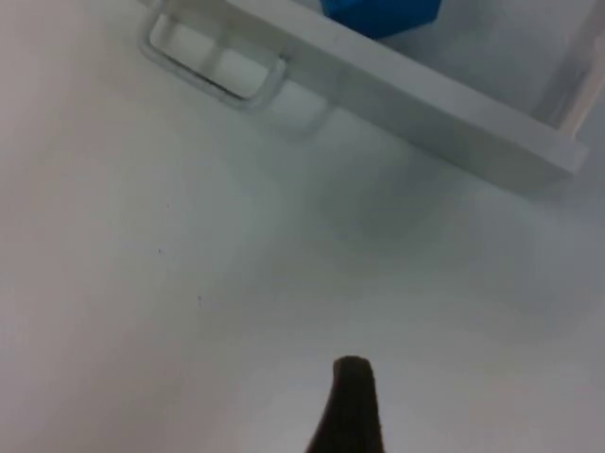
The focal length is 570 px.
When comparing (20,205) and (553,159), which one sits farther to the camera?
(20,205)

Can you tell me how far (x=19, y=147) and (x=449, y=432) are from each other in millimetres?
254

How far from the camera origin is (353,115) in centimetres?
29.0

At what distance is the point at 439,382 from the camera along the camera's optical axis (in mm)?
274

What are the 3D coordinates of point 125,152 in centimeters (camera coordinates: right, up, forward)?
(-8.9, 4.6, 29.3)

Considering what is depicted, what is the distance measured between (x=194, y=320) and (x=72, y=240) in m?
0.074

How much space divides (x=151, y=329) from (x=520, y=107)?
0.212m

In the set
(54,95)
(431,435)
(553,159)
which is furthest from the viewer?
(54,95)

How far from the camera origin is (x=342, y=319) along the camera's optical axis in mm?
279

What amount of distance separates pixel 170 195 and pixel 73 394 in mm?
107

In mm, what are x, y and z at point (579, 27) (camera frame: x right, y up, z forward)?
(139, 108, 291)

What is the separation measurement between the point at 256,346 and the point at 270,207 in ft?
0.227

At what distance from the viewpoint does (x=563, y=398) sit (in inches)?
10.64

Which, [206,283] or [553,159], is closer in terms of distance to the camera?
[553,159]

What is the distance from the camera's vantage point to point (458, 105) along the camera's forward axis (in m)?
0.203

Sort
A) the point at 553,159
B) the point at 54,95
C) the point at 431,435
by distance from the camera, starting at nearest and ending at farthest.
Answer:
the point at 553,159
the point at 431,435
the point at 54,95

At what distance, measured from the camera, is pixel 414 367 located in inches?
10.82

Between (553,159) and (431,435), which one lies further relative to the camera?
(431,435)

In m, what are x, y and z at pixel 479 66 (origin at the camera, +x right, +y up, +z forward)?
(0.089, 0.089, 0.291)

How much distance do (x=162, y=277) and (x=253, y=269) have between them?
0.045m

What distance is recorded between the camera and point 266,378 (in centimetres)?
27.7

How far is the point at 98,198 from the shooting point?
29.1 cm

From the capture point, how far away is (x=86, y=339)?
283 millimetres
